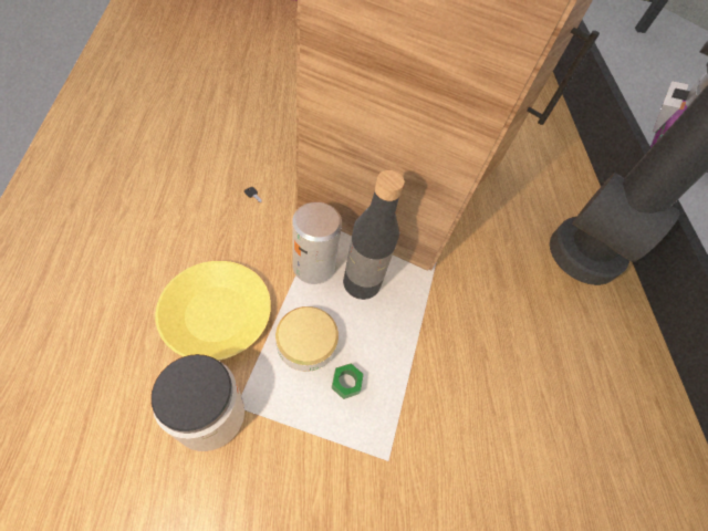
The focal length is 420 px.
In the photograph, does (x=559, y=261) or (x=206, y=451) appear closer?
(x=206, y=451)

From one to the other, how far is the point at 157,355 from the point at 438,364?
1.268 feet

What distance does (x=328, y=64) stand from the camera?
0.48 m

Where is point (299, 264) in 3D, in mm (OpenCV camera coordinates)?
(-79, -1, 614)

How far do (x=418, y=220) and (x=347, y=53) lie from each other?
244 mm

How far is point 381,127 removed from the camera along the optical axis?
510mm

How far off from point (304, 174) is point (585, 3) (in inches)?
17.25

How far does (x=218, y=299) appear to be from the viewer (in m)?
0.62

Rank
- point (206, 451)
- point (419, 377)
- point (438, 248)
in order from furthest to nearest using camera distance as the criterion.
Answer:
point (438, 248) → point (419, 377) → point (206, 451)

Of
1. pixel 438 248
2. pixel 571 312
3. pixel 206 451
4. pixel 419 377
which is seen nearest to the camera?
pixel 206 451

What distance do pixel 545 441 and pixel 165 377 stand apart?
1.597 ft

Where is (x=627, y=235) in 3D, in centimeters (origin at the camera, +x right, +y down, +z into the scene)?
(40.0, -4.5, 62.1)

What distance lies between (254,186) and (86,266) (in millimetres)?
285

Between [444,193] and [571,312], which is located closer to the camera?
[444,193]

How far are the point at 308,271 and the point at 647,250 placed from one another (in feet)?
1.62

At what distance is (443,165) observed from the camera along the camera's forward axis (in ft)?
1.68

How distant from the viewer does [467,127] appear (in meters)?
0.46

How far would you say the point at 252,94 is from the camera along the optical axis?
865 millimetres

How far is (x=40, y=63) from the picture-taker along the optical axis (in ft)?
5.70

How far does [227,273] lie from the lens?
0.63 m

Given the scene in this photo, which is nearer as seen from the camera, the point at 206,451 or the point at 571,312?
the point at 206,451

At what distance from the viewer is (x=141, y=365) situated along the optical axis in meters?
0.56

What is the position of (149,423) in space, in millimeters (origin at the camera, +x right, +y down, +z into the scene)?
(-252, 194, 523)
